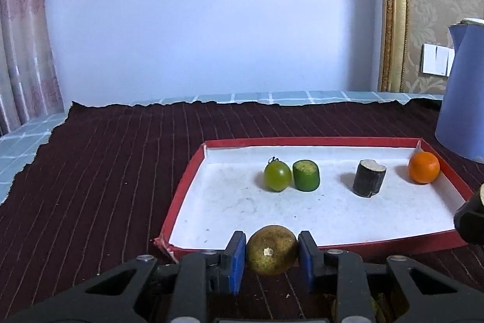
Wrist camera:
How broad is the green tomato at (277, 173)? Round it. Write numbers in words.
Three centimetres.

Distance from the dark striped cloth at (91, 201) to the orange at (424, 168)? Round it. Write numbers in words.
Forty-two centimetres.

Given the red-rimmed white tray at (221, 196) and the brownish round fruit at (273, 247), return the one closer to the camera.
The brownish round fruit.

